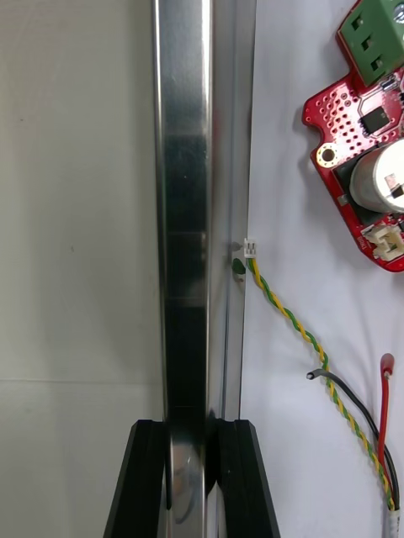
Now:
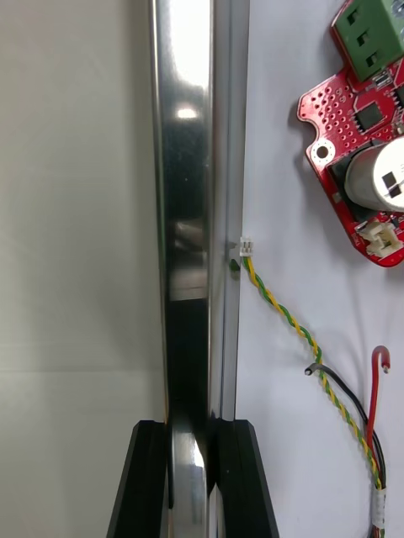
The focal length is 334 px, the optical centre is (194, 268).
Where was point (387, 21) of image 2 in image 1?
moved
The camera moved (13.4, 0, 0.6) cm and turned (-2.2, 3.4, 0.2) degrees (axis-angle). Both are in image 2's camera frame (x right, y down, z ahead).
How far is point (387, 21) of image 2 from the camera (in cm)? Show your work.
Match in image 1: it moved, so can't triangulate
Depth by eye ~ 7.6 cm
